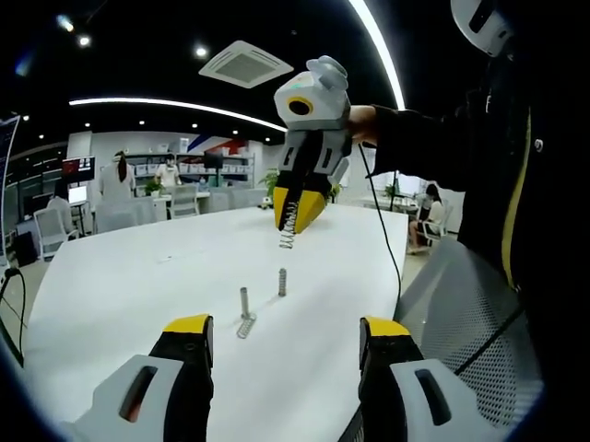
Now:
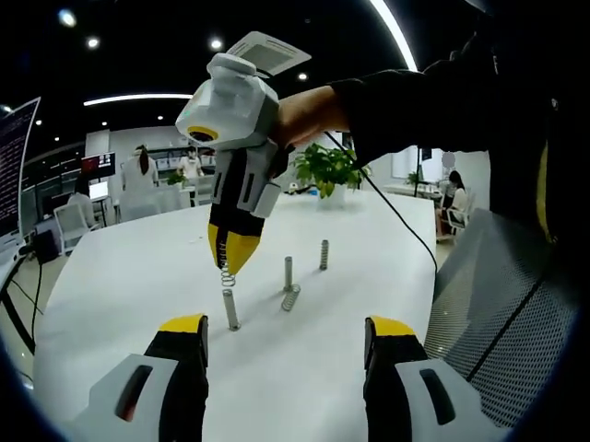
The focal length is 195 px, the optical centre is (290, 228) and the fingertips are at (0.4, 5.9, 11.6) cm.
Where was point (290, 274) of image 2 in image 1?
[246, 303]
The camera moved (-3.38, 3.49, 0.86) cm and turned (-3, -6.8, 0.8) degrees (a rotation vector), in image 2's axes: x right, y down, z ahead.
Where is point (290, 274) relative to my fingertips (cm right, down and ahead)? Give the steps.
In image 1: (246, 303)
Lens distortion: too large to triangulate
Depth ≈ 30.0 cm
Right of the camera ≈ 0.0 cm
Down from the camera ≈ 7.3 cm
From the fingertips = (right, down, depth) − fingertips = (0.0, 7.3, 30.0) − (0.4, 5.9, 11.6) = (-0.4, 1.4, 18.4) cm
Would closing now pinch that exact spot? no
